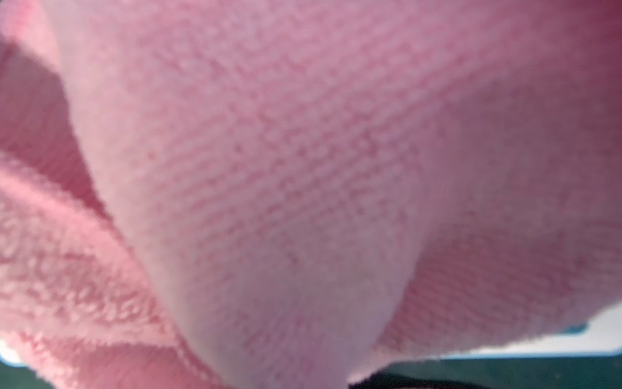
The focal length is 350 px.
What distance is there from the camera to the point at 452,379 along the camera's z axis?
127mm

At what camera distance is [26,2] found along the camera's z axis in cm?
6.1

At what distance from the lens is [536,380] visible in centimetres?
12.8

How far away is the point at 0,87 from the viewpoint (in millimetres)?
67

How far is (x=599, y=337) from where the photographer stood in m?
0.117

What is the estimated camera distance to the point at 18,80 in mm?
67

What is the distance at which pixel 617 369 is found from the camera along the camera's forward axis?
0.413ft

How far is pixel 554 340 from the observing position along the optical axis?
4.63 inches
